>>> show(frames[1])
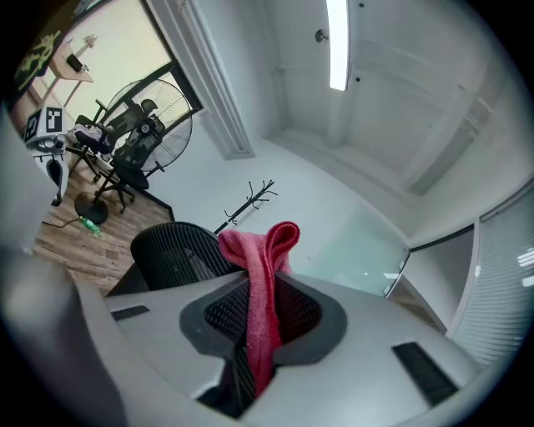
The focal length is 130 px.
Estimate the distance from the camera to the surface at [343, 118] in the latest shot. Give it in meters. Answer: 1.62 meters.
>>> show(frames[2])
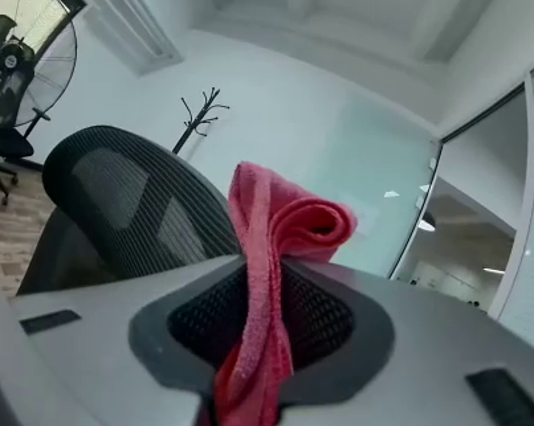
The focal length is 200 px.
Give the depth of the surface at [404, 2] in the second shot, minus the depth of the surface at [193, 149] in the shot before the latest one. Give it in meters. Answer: -1.00 meters.
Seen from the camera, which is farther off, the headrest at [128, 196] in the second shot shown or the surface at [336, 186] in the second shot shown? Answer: The surface at [336, 186] in the second shot shown.
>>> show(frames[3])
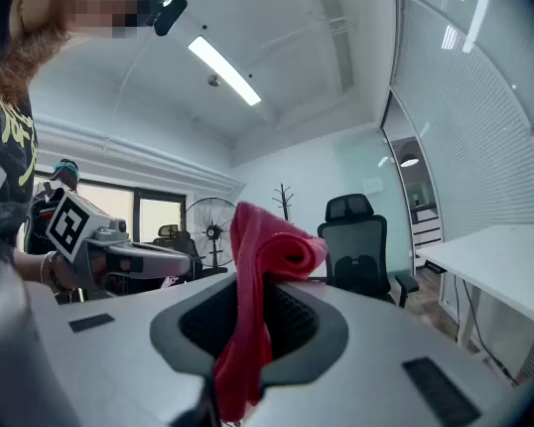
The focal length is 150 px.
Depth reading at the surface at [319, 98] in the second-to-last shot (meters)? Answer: 1.51 meters.
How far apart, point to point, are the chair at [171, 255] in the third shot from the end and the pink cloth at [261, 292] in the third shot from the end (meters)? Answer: 0.12 meters.
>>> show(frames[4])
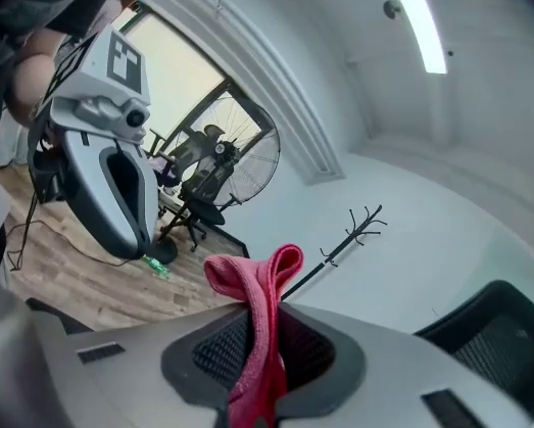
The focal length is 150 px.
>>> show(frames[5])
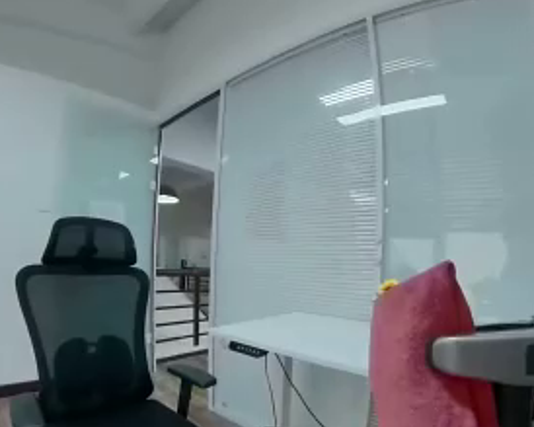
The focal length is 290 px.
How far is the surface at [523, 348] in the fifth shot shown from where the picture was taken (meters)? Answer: 0.13 meters.
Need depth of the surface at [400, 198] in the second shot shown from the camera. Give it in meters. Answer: 1.38 meters.
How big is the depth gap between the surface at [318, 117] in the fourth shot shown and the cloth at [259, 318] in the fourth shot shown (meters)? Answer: 1.56 meters.
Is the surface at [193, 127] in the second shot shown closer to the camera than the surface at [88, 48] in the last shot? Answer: Yes.
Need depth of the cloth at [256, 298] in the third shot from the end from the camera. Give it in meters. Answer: 0.09 meters.
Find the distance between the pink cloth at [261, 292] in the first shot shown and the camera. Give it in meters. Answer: 0.09 meters.
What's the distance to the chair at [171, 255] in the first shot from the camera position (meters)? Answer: 0.13 meters.
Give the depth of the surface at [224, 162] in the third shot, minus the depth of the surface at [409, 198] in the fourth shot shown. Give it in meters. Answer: 1.98 meters.
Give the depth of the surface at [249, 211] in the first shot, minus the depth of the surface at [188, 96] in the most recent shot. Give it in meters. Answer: -0.73 meters.
